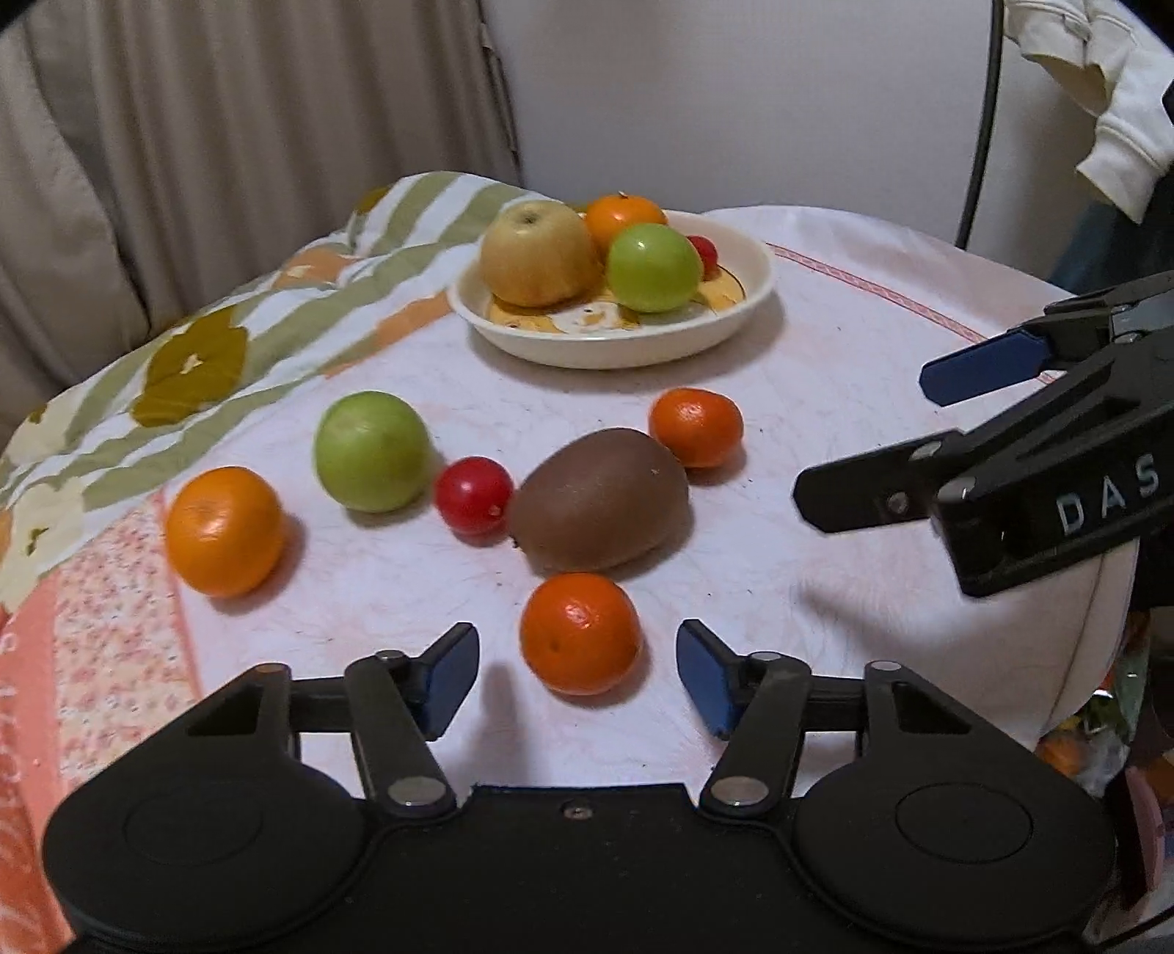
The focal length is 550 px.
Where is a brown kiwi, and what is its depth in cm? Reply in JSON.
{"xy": [609, 498], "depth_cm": 18.2}
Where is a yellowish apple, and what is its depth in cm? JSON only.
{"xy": [540, 260], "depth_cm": 29.7}
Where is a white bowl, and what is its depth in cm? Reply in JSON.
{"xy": [743, 256], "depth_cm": 32.1}
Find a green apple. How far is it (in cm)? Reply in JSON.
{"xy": [654, 266], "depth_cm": 27.4}
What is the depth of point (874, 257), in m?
0.34
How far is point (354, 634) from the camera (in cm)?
19.4
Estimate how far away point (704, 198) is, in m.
0.96
